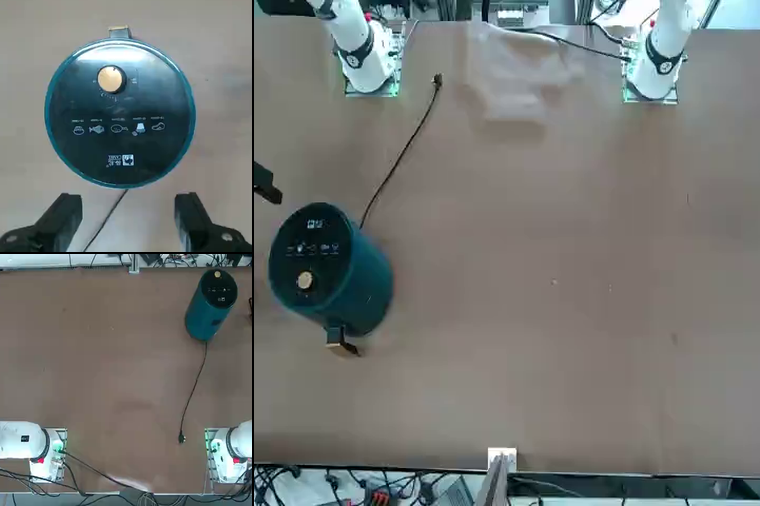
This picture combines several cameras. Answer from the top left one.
(1) How far is the surface at (165, 183) located from the knob seen at (111, 78)? I need it in cm.
Solution: 40.5
(2) Distance from camera to the surface at (120, 158): does it exceed 53 centimeters? Reply YES or NO.
Solution: NO.
(3) How far does the camera sit from the knob seen at (111, 78)? I need it in cm.
Solution: 27.0
(4) What distance separates the surface at (118, 243) from the camera? I need it in cm.
Solution: 64.3
(5) Can you estimate how far the surface at (120, 158) is from the surface at (57, 159)? I need it in cm.
Solution: 35.2
(6) the surface at (4, 161) further than 100 centimeters from cam
Reply YES or NO.
Solution: NO.
(7) Okay, how far behind the surface at (97, 128) does the surface at (33, 95) sit? I need it in cm.
Solution: 27.8
